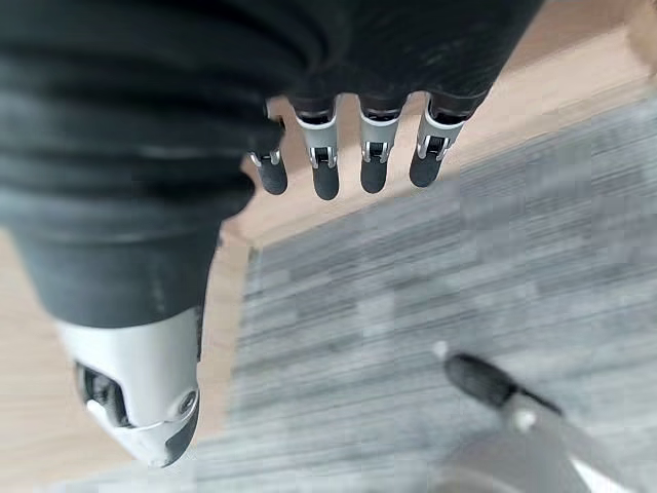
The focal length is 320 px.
Query: Estimate the camera's range to the point at [602, 276]. Report lengths in mm. Reply in plain English.
Result: Estimated at 513 mm.
Query: Which is further into the scene, the point at [65, 473] or the point at [220, 333]? Reply in plain English.
Result: Looks like the point at [220, 333].
Query: If I'm looking through this camera, how far away is the point at [370, 349], in mm? Reply in plain English.
Result: Estimated at 631 mm.
Query: Please compute the straight-line distance between the point at [385, 372] and the point at [220, 333]. Report lengths in mm. Reply in plain English.
Result: Just about 334 mm.
Query: Q: distance between the point at [602, 276] and the point at [318, 365], in mm? Reply in plain English.
Result: Approximately 511 mm.
Query: Please report the distance between the lens and the point at [385, 372]. Report lengths in mm. Reply in plain English.
Result: Approximately 610 mm.
